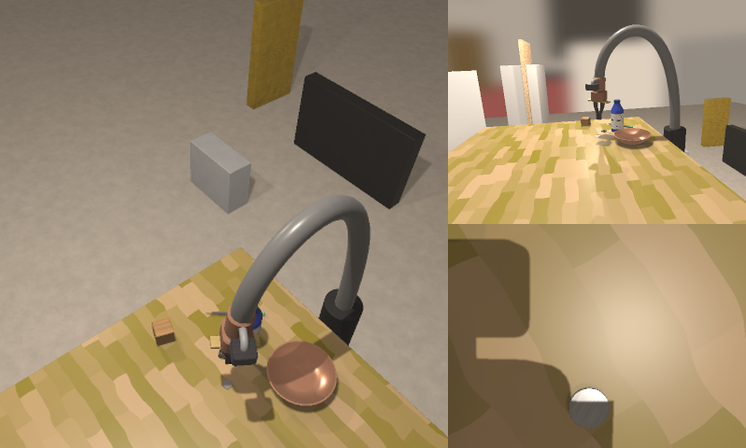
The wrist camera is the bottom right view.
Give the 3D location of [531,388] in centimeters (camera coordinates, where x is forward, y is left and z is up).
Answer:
(20.1, 3.3, -2.6)

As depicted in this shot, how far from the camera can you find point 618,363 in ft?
0.669

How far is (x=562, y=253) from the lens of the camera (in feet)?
0.652

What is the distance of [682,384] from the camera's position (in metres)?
0.207

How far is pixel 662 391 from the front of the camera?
20.7cm

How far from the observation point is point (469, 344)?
0.198m

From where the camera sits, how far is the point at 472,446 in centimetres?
20.1

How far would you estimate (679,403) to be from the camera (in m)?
0.208

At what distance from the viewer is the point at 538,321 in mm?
200

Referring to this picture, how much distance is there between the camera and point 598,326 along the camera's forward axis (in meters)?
0.202
